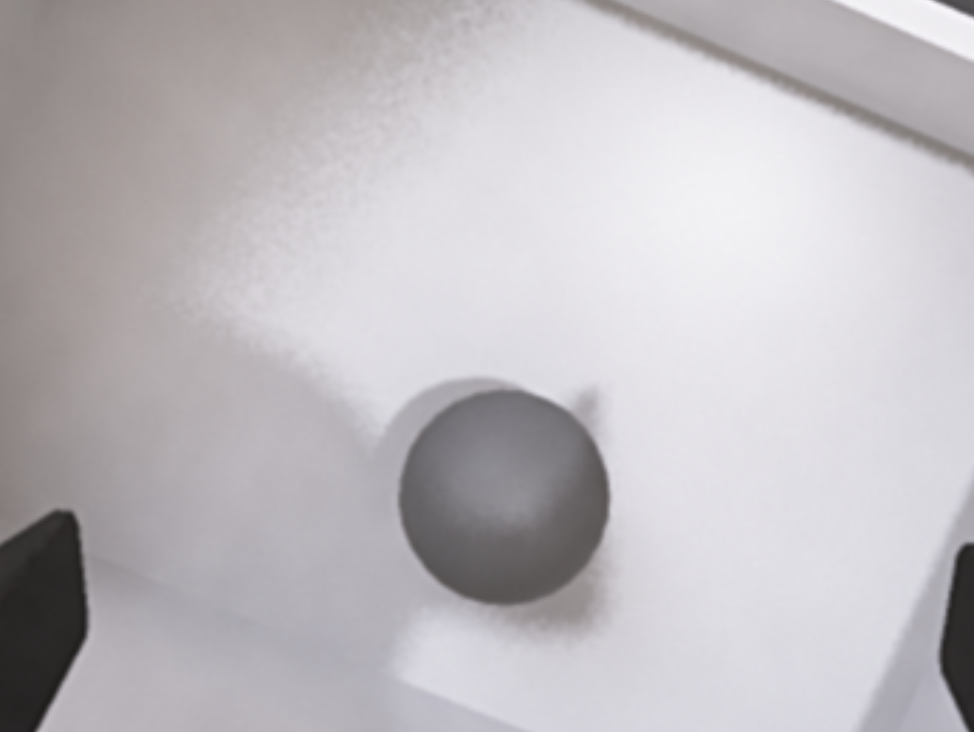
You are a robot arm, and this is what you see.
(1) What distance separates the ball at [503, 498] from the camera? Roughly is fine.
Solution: ~20 cm
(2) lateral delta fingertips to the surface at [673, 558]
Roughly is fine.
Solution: right 3 cm
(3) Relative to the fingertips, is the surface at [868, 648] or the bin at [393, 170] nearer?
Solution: the bin at [393, 170]
